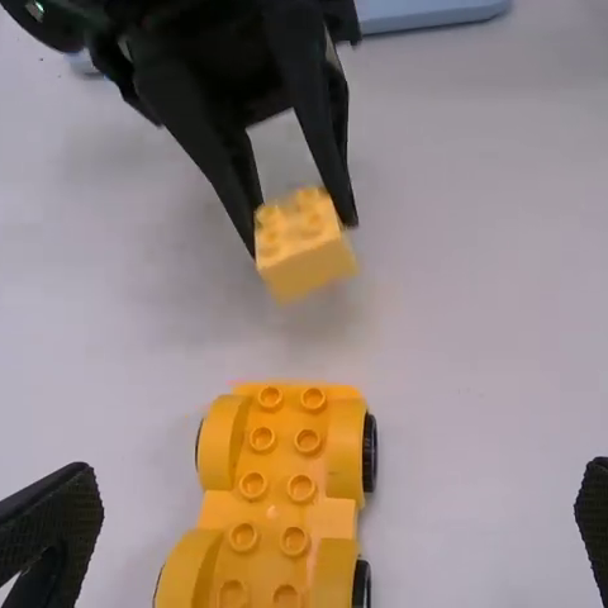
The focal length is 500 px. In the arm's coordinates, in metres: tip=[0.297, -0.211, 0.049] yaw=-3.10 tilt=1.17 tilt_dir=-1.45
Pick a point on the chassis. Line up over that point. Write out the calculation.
Chassis: pixel (283, 508)
Where the gripper would land: (387, 585)
Offset right in the image ≈ -0.030 m
Offset up in the image ≈ 0.019 m
Image right, in the arm's axes = (cos(yaw), sin(yaw)) = (cos(-3.10), sin(-3.10)) = (-0.999, -0.042)
Image up, in the arm's axes = (-sin(yaw), cos(yaw)) = (0.042, -0.999)
Move = offset right × image right + offset up × image up = -0.030 × (-0.999, -0.042) + 0.019 × (0.042, -0.999) = (0.031, -0.018) m
Target = tip + move = (0.297, -0.211) + (0.031, -0.018) = (0.328, -0.229) m
Distance to move = √(0.031² + (-0.018)²) = 0.036 m
Lined up already (within 0.02 m)? 0.036 ≥ 0.02, so no
